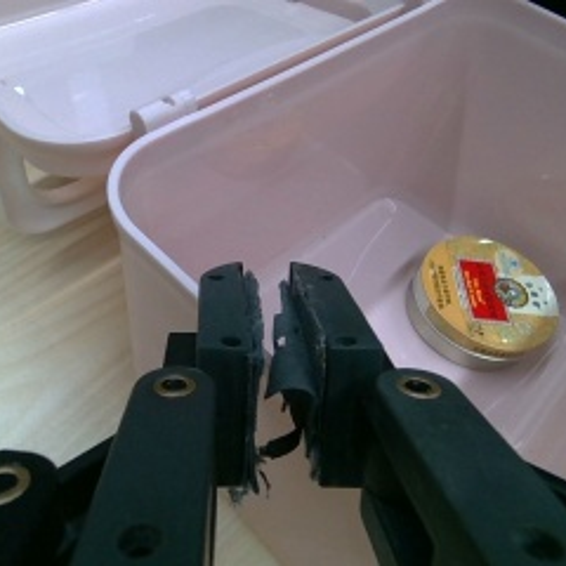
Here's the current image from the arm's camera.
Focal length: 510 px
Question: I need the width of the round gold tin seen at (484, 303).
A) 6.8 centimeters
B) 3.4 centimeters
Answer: A) 6.8 centimeters

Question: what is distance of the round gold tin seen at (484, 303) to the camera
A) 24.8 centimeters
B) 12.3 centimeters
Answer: A) 24.8 centimeters

